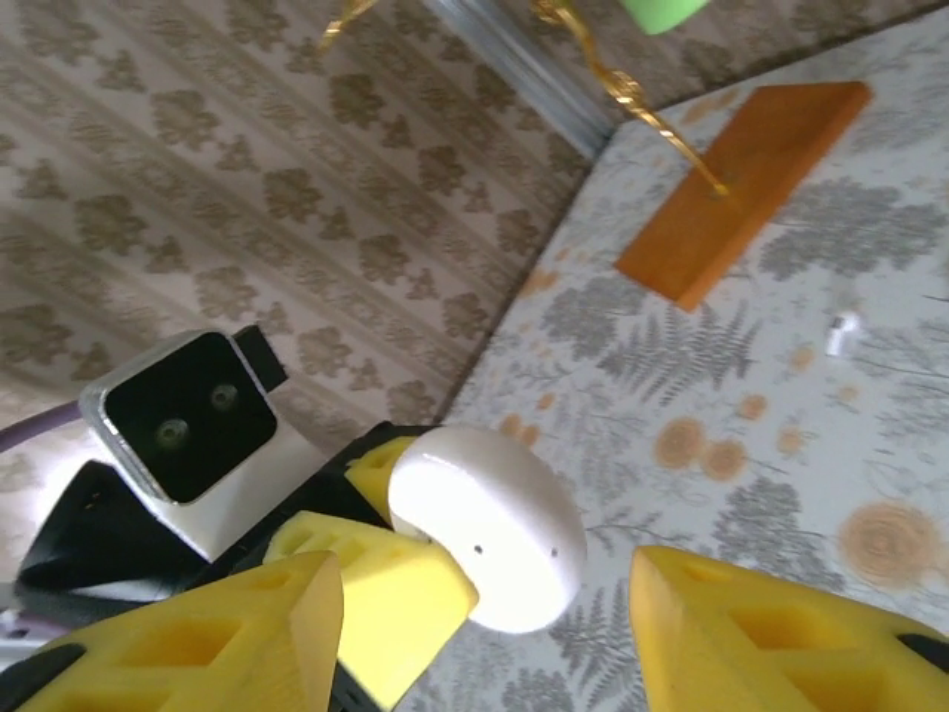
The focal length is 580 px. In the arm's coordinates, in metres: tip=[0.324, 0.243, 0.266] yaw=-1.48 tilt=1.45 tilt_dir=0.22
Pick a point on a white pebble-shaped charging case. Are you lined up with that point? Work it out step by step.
White pebble-shaped charging case: at (484, 530)
Spot straight below the gripper: below the image
Error right in the image ≈ -0.008 m
Error up in the image ≈ 0.018 m
Image right, in the arm's axes = (cos(yaw), sin(yaw)) = (cos(-1.48), sin(-1.48)) = (0.091, -0.996)
Image up, in the arm's axes = (-sin(yaw), cos(yaw)) = (0.996, 0.091)
Move = error right × image right + error up × image up = -0.008 × (0.091, -0.996) + 0.018 × (0.996, 0.091) = (0.017, 0.010) m
New position = tip + move = (0.324, 0.243) + (0.017, 0.010) = (0.341, 0.253) m
Length of the move = √(0.017² + 0.010²) = 0.01972 m
Lined up (within 0.02 m)? 0.01972 < 0.02, so yes
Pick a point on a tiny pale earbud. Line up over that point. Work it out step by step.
Tiny pale earbud: at (842, 330)
Spot straight below the gripper: below the image
Error right in the image ≈ 0.069 m
Error up in the image ≈ 0.234 m
Image right, in the arm's axes = (cos(yaw), sin(yaw)) = (cos(-1.48), sin(-1.48)) = (0.091, -0.996)
Image up, in the arm's axes = (-sin(yaw), cos(yaw)) = (0.996, 0.091)
Move = error right × image right + error up × image up = 0.069 × (0.091, -0.996) + 0.234 × (0.996, 0.091) = (0.239, -0.047) m
New position = tip + move = (0.324, 0.243) + (0.239, -0.047) = (0.563, 0.196) m
Length of the move = √(0.239² + (-0.047)²) = 0.244 m
Lined up before the move (within 0.02 m)? 0.244 ≥ 0.02, so no
